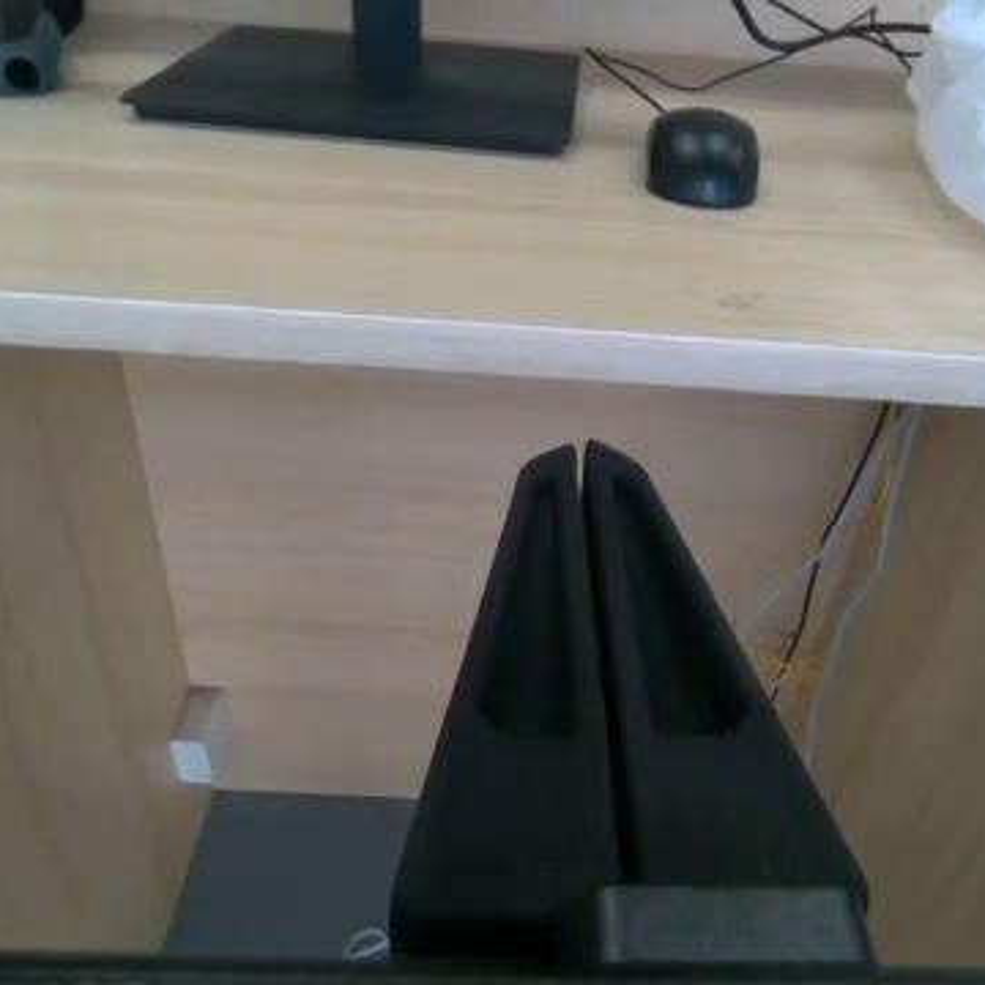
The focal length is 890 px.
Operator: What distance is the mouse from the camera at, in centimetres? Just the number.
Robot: 38.6
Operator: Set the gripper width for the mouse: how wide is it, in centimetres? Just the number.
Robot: 4.8
